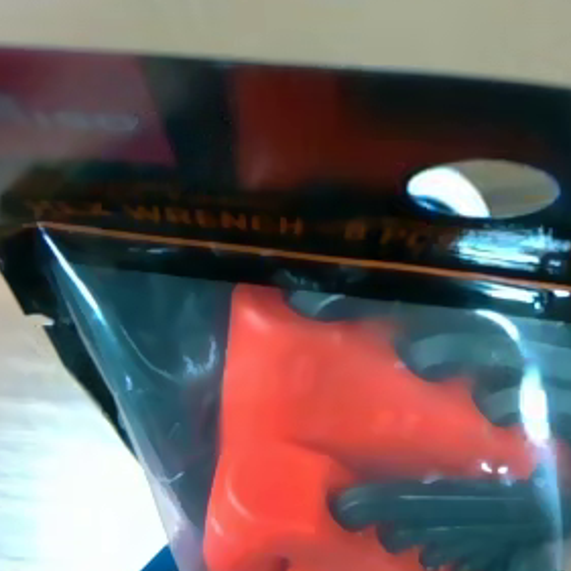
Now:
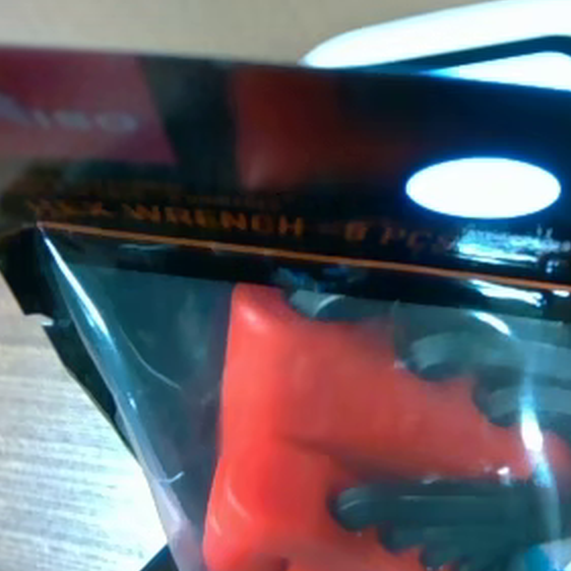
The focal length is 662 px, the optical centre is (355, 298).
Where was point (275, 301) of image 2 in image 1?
moved
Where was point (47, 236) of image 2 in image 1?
on the gripper
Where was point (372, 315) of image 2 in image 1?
moved
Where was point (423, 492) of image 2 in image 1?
moved
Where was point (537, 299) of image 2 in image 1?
moved
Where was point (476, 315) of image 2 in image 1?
moved
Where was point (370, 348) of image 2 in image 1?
moved
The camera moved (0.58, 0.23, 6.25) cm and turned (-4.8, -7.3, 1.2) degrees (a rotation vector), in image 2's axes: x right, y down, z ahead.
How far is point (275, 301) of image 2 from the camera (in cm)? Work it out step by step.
Match in image 1: it moved, so can't triangulate
Depth by eye ≈ 6.4 cm
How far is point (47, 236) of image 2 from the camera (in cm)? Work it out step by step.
Match in image 1: it moves with the camera, so can't triangulate
Depth by eye ≈ 6.5 cm
